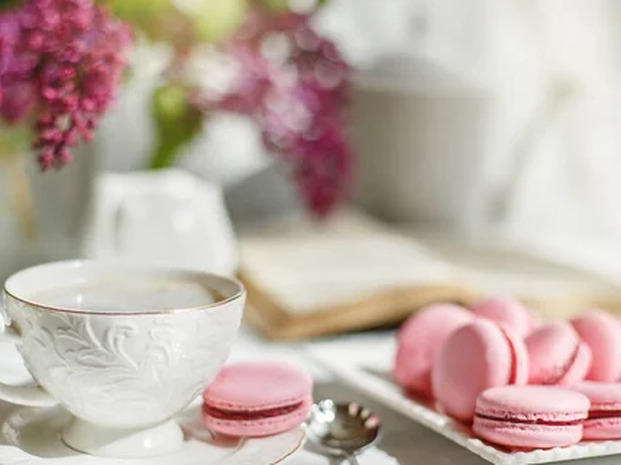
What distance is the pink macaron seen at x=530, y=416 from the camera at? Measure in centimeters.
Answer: 57.7 cm
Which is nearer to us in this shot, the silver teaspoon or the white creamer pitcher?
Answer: the silver teaspoon
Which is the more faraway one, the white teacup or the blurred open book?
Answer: the blurred open book
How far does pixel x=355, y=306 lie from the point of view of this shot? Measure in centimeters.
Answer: 80.9 cm
